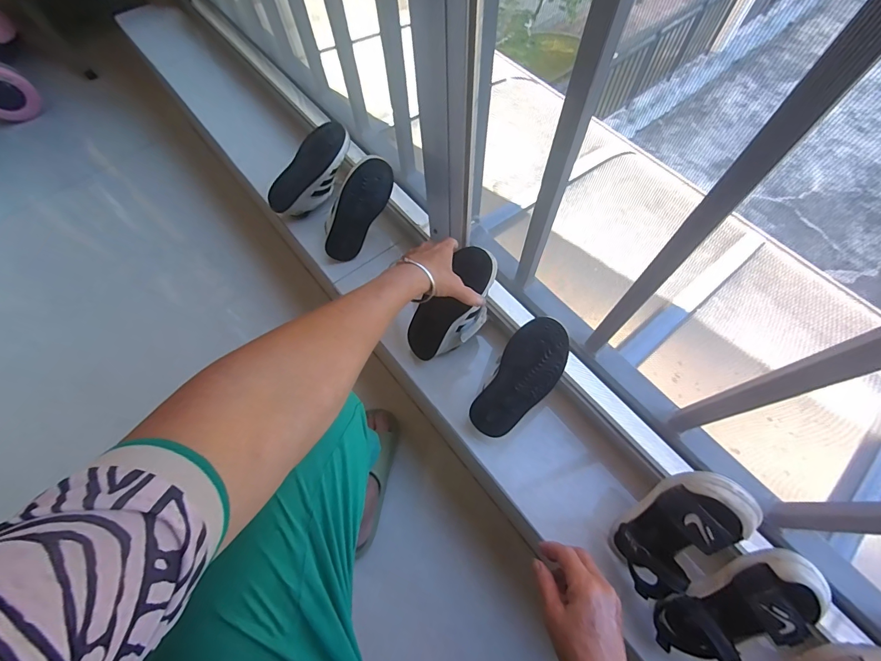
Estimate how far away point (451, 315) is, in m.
0.536
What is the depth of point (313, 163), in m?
0.681
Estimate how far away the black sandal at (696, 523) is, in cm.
44.2
